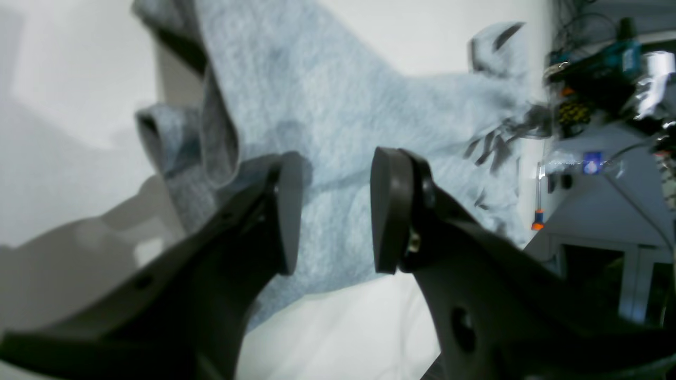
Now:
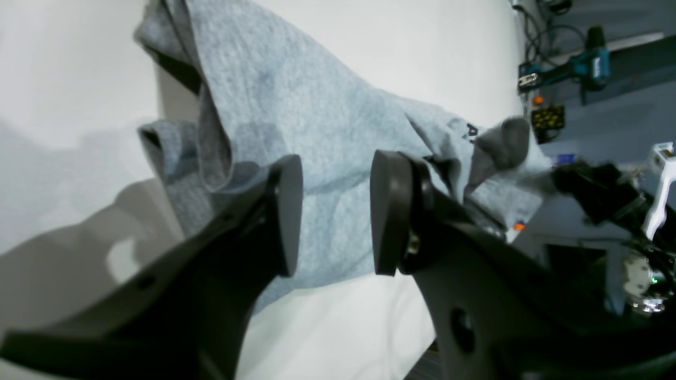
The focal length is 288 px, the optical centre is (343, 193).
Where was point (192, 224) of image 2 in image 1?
[194, 223]
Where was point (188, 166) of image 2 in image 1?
[190, 158]
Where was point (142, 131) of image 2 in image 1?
[140, 116]
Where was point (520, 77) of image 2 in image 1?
[551, 65]
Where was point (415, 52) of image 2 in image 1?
[442, 36]
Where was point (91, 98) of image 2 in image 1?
[79, 77]
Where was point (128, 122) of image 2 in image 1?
[126, 106]
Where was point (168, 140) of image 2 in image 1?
[167, 128]
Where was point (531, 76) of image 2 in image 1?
[562, 64]
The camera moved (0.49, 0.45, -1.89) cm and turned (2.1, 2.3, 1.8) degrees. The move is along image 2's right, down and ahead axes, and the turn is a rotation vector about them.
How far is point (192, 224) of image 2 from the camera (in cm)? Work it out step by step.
Match in image 1: (194, 223)
Lens distortion: small
Corrected for the turn = (194, 223) rotated by (-2.1, -2.3, -1.8) degrees = (179, 239)
Disparity in y = 239 - 224 = 15 px
Pixels from centre = 239 - 193 = 46 px
Depth = (focal length * move down - pixels from centre * move ahead) / disparity = (288 * 0.45 - 46 * (-1.89)) / 15 = (129.6 - (-86.94)) / 15 = 216.54 / 15 = 14.4 cm
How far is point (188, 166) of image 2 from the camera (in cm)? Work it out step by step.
Match in image 1: (190, 158)
Lens distortion: small
Corrected for the turn = (190, 158) rotated by (-2.1, -2.3, -1.8) degrees = (175, 173)
Disparity in x = 175 - 188 = -13 px
Pixels from centre = 175 - 343 = -168 px
Depth = (focal length * move right - pixels from centre * move ahead) / disparity = (288 * 0.49 - (-168) * (-1.89)) / (-13) = (141.12 - 317.52) / (-13) = -176.4 / (-13) = 13.6 cm
